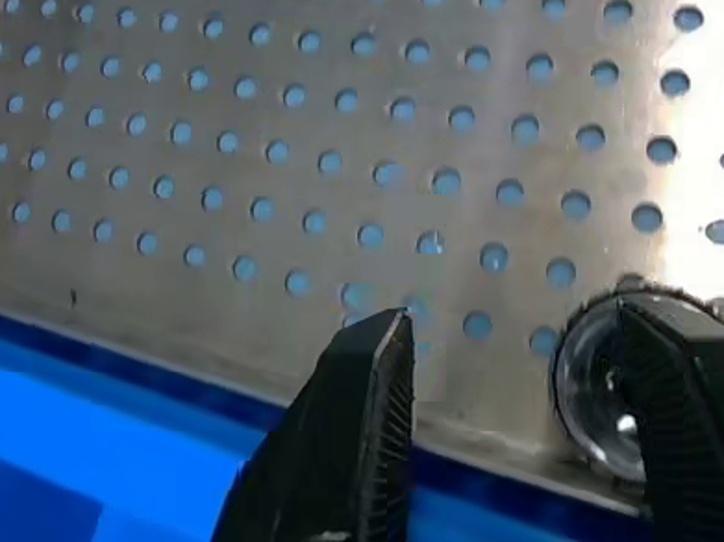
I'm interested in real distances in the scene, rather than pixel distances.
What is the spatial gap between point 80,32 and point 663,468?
219 mm

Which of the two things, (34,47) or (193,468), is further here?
(34,47)

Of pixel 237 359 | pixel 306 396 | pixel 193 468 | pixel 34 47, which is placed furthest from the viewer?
pixel 34 47

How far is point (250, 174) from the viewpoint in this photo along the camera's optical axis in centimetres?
19.7

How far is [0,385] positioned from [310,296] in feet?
0.23

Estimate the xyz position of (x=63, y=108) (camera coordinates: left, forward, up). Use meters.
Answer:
(0.090, 0.230, 0.050)

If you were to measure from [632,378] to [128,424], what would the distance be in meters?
0.08

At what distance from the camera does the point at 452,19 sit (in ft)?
0.58

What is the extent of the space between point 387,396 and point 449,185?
10.1 centimetres

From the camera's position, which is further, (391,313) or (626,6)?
(626,6)

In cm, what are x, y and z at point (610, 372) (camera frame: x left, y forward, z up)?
(-4.5, 12.9, -1.9)

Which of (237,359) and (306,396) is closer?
(306,396)

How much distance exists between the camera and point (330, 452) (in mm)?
72

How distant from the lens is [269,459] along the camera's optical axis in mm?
74

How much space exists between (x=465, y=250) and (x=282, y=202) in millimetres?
52

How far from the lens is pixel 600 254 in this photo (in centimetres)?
15.5

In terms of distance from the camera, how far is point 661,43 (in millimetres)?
156

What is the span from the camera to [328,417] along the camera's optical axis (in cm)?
7.6

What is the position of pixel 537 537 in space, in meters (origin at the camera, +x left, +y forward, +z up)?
(-0.024, 0.097, -0.036)

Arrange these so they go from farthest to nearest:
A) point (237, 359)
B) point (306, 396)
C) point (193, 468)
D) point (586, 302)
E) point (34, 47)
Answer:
1. point (34, 47)
2. point (237, 359)
3. point (586, 302)
4. point (193, 468)
5. point (306, 396)

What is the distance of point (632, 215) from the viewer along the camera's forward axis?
6.07 inches

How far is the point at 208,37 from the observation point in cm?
21.1

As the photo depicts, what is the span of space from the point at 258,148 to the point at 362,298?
5.2 cm
